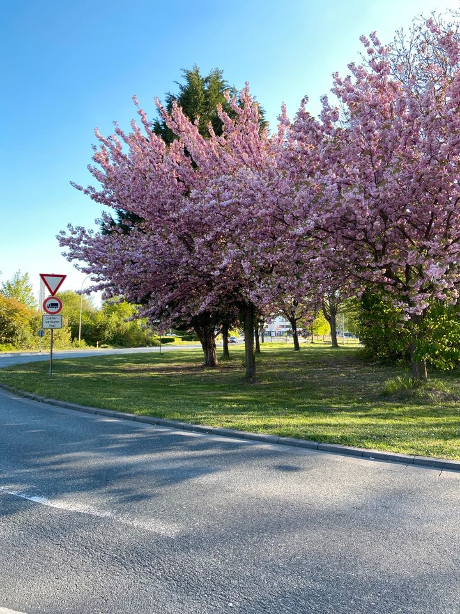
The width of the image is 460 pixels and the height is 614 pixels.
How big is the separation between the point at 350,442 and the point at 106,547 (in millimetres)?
4129

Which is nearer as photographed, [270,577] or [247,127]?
[270,577]

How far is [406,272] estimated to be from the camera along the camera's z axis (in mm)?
11469

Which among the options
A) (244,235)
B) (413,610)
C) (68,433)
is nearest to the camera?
(413,610)

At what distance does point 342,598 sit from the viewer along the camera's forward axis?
9.34 ft

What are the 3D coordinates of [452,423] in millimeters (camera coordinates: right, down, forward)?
(3993, 2097, 8242)

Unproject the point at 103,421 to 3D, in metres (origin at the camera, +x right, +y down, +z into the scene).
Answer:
(-2.32, 2.11, 8.41)

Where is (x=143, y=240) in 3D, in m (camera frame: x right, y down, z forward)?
(-2.57, -1.96, 13.60)

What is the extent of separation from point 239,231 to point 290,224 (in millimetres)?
1610

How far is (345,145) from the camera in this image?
9977 mm

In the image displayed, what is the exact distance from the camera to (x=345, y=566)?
10.6ft

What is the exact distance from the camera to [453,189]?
962 cm

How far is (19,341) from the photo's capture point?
41.0 metres

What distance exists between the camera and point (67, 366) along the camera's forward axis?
867 inches

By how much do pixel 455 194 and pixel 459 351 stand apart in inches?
159

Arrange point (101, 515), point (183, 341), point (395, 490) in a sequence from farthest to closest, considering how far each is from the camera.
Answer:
point (183, 341) → point (395, 490) → point (101, 515)

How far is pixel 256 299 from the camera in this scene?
12141mm

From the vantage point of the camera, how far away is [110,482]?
4.99 meters

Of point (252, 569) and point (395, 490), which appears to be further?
point (395, 490)

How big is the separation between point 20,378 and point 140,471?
11508mm

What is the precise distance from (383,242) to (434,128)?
2.61 metres

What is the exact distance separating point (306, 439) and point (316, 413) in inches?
104

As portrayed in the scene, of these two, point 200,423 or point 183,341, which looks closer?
point 200,423
